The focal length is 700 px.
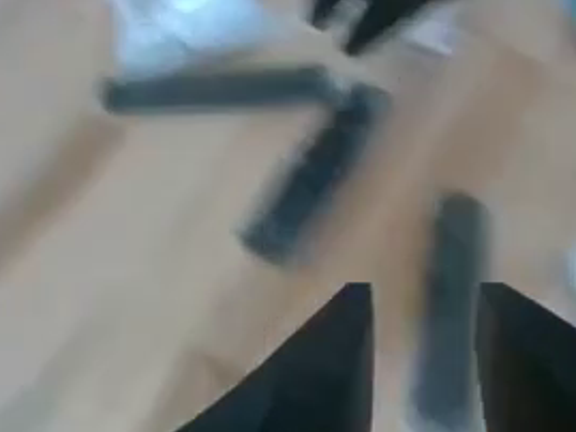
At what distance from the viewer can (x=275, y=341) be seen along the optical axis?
0.32 metres

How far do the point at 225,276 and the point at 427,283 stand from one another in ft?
0.32

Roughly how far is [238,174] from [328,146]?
2.00 inches

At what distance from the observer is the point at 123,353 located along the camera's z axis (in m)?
0.31

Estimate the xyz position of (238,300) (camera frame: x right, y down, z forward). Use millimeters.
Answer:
(-22, 39, 328)

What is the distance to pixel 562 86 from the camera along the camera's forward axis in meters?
0.40

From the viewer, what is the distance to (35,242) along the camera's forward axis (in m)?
0.34

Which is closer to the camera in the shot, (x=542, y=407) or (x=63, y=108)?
(x=542, y=407)

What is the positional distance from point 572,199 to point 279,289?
165mm

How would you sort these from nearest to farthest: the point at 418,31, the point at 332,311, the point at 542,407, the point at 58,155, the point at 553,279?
the point at 542,407 → the point at 332,311 → the point at 553,279 → the point at 58,155 → the point at 418,31

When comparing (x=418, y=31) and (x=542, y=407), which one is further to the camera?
(x=418, y=31)

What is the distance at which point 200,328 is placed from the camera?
320 millimetres

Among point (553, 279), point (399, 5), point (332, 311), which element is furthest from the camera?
point (553, 279)

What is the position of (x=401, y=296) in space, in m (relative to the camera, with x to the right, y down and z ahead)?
(0.055, 0.038, 0.329)

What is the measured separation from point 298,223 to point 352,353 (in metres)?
0.27

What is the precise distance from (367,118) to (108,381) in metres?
0.19

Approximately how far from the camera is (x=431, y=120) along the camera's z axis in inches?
15.27

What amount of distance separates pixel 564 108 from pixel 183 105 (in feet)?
0.72

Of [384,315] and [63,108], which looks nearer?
[384,315]

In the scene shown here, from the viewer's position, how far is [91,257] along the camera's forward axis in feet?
1.11

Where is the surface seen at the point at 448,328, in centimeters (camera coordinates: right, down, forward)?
(7.5, 5.2, 32.0)

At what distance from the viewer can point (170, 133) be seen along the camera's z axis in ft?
1.25

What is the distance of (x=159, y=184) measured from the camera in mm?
363
